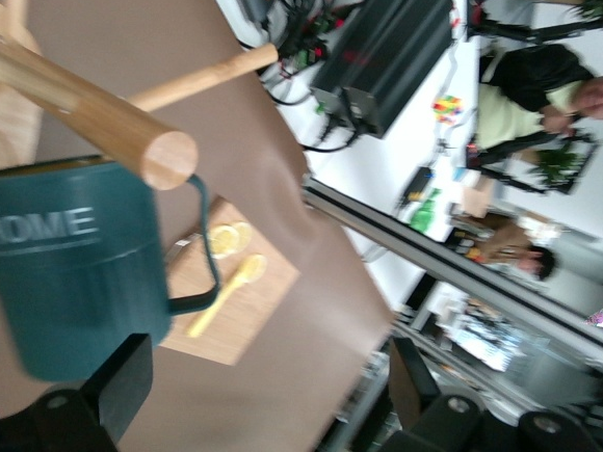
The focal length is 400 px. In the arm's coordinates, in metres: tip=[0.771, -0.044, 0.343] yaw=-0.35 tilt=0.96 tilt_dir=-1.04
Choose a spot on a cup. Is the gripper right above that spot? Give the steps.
Cup: at (67, 228)
Spot straight below the gripper: (161, 268)
Error right in the image ≈ -0.031 m
Error up in the image ≈ 0.045 m
Image right, in the arm's axes = (cos(yaw), sin(yaw)) = (cos(-0.35), sin(-0.35)) = (0.939, -0.343)
Image up, in the arm's axes = (-sin(yaw), cos(yaw)) = (0.343, 0.939)
Move = error right × image right + error up × image up = -0.031 × (0.939, -0.343) + 0.045 × (0.343, 0.939) = (-0.014, 0.053) m
New position = tip + move = (0.771, -0.044) + (-0.014, 0.053) = (0.757, 0.009) m
Distance to move = √((-0.014)² + 0.053²) = 0.055 m
Lined up (within 0.02 m)? 0.055 ≥ 0.02, so no
